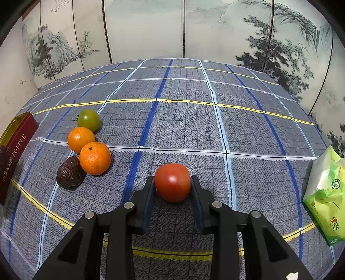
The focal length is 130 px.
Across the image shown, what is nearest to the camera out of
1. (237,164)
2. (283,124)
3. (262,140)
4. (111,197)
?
(111,197)

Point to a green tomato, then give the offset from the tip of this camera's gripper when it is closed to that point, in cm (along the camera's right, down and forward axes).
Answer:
(88,120), offset (-11.6, -7.3, 2.7)

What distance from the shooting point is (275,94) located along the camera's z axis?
0.898ft

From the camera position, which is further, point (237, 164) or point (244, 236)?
point (237, 164)

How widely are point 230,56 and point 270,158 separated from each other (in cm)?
72.6

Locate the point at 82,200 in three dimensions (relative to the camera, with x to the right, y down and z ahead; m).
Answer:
(-0.097, 0.059, 0.112)

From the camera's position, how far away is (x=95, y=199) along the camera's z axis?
0.115m

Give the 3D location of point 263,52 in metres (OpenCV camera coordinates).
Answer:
(0.521, -0.528, 0.464)

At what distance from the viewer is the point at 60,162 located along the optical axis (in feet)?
0.468

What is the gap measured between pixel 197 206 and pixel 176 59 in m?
0.502

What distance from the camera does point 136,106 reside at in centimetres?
21.5

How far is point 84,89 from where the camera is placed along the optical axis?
0.297m

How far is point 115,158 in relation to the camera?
0.148 metres

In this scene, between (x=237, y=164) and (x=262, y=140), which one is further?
(x=262, y=140)

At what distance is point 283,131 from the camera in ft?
0.578

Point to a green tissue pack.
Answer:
(325, 198)

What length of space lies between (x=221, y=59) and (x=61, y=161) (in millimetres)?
851

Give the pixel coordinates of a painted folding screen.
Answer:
(151, 28)

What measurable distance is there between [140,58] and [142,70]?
513 millimetres

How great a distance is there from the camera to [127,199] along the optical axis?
116 mm

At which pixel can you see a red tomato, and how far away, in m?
(172, 182), 0.100 m

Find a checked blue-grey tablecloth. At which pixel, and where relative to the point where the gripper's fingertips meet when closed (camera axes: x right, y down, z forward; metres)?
(194, 129), offset (0.030, -0.059, 0.048)
